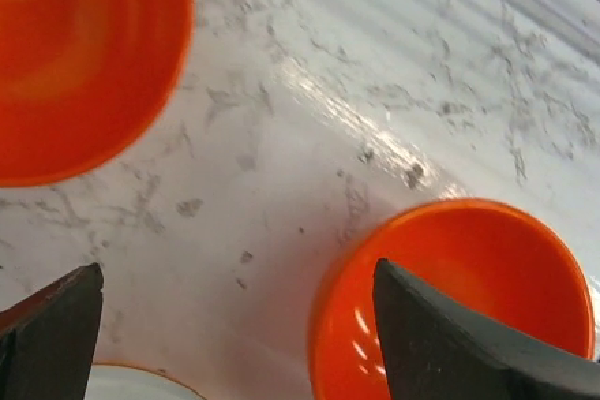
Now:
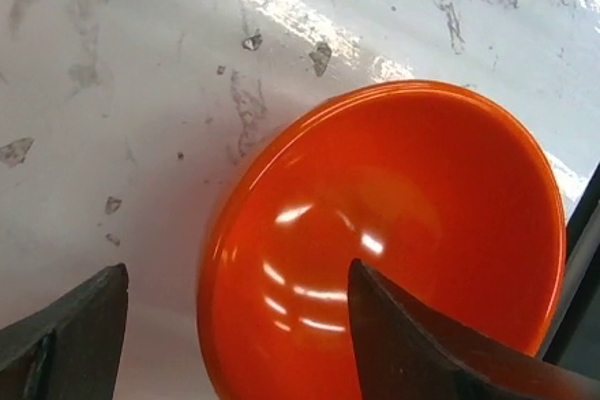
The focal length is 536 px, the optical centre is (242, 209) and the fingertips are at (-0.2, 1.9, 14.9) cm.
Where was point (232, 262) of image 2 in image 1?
[331, 317]
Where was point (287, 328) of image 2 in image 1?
[366, 371]
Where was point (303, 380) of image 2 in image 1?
out of view
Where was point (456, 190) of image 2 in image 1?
[510, 288]
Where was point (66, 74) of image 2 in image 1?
[234, 160]
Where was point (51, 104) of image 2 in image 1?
[220, 179]
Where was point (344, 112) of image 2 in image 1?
[427, 214]
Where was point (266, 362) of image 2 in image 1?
[353, 398]
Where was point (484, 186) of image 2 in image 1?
[532, 287]
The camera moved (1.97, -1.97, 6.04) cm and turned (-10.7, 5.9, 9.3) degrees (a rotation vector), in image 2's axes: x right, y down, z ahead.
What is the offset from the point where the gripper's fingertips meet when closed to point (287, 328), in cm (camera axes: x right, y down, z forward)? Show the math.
In image 1: (366, 371)
Lens distortion: small
Without the rotation = (366, 371) rotated by (10.7, -5.9, -9.3) degrees = (321, 248)
Parallax in y = 248 - 328 = -80 px
Pixels from centre = 248 - 209 = 39 px
Depth = (focal length * move down - pixels from centre * move ahead) / parallax = (536 * (-1.97) - 39 * 6.04) / (-80) = (-1055.92 - 235.56) / (-80) = -1291.48 / (-80) = 16.1 cm
Right of the camera = (x - centre x) * depth / focal length = (287 - 242) * 16.1 / 536 = 1.4 cm
Down from the camera = (y - centre y) * depth / focal length = (328 - 209) * 16.1 / 536 = 3.6 cm
Offset = (right, down, depth) - fingertips = (1.4, 3.6, 16.1) - (-0.2, 1.9, 14.9) = (1.6, 1.7, 1.2) cm
Would closing now pinch that exact spot? no
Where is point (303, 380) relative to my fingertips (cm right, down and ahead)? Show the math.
In image 1: out of view, so can't triangulate
Depth: about 16.4 cm
Right of the camera = (x - centre x) * depth / focal length = (303 - 242) * 16.4 / 536 = 1.9 cm
Down from the camera = (y - centre y) * depth / focal length = (380 - 209) * 16.4 / 536 = 5.2 cm
Offset = (right, down, depth) - fingertips = (1.9, 5.2, 16.4) - (-0.2, 1.9, 14.9) = (2.1, 3.3, 1.5) cm
Would closing now pinch that exact spot? no
